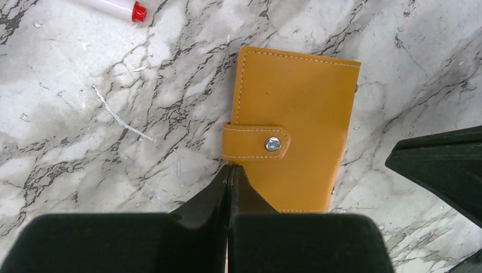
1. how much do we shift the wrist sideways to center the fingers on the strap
Right by 0.008 meters.
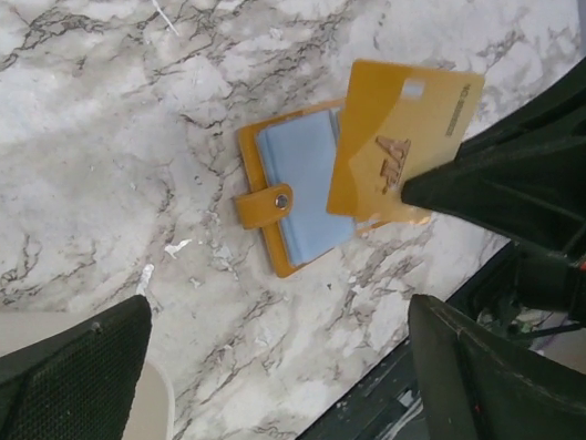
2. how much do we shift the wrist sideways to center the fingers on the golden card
Right by 0.053 meters.
